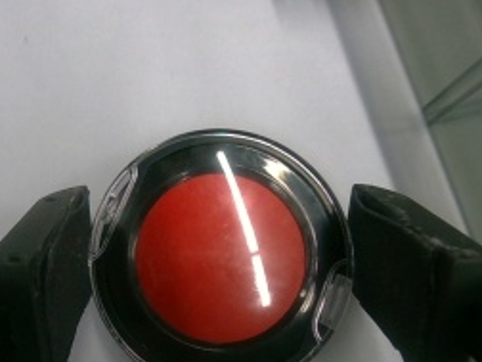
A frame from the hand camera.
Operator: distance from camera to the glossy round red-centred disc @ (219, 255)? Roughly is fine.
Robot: 9 centimetres
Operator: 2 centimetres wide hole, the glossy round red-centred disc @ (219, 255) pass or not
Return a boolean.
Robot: false
